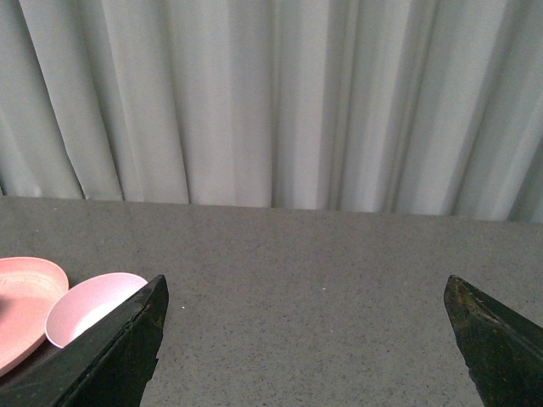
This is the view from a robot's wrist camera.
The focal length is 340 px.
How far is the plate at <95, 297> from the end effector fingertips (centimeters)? 44.4 cm.
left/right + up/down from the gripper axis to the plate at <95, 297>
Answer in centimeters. Left 24.9 cm, down 26.4 cm.
